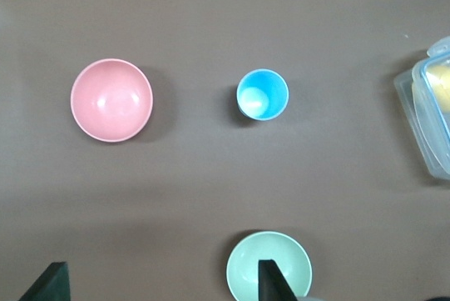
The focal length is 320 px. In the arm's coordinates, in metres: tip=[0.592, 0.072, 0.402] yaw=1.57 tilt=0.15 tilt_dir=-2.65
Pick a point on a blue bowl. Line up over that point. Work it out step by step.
Blue bowl: at (262, 89)
Where the gripper would land: (194, 185)
Gap right in the image ≈ 0.119 m
Gap up in the image ≈ 0.162 m
Image right, in the arm's axes = (cos(yaw), sin(yaw)) = (cos(1.57), sin(1.57)) = (0.001, 1.000)
Image up, in the arm's axes = (-sin(yaw), cos(yaw)) = (-1.000, 0.001)
Move = gap right × image right + gap up × image up = 0.119 × (0.001, 1.000) + 0.162 × (-1.000, 0.001) = (-0.162, 0.119) m
Target = tip + move = (0.592, 0.072) + (-0.162, 0.119) = (0.430, 0.191) m
Length of the move = √((-0.162)² + 0.119²) = 0.201 m
Lined up already (within 0.02 m)? 0.201 ≥ 0.02, so no
